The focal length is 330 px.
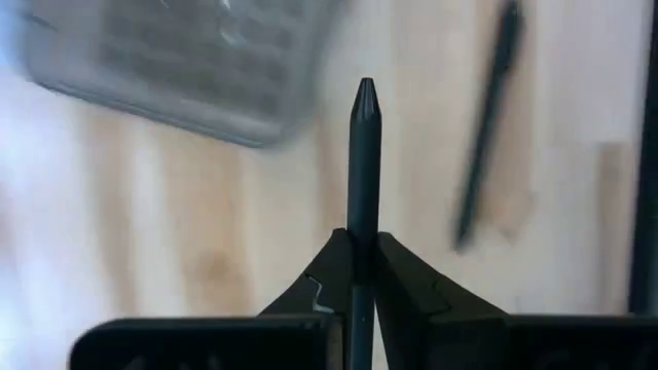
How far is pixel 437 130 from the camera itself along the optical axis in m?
0.185

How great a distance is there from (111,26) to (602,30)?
0.261 metres

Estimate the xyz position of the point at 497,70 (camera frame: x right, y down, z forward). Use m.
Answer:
(0.090, -0.065, 0.181)

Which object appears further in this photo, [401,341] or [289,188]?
[289,188]

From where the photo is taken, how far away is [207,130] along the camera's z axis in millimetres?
181

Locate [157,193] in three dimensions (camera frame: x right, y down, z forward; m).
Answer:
(-0.098, 0.003, 0.186)

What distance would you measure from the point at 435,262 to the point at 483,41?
5.00 inches

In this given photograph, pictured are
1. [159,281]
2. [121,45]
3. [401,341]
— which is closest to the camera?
[401,341]

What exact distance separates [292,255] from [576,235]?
0.173 metres

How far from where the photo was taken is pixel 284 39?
173 millimetres

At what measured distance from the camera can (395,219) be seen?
0.635 feet

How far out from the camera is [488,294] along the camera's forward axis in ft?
0.674

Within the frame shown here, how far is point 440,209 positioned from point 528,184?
54 millimetres

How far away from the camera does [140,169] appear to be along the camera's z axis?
183mm

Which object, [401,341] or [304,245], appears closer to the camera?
[401,341]

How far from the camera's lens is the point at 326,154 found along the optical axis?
185mm

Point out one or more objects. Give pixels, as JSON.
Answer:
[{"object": "dark pen", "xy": [362, 185]}]

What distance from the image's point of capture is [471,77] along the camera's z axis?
181mm
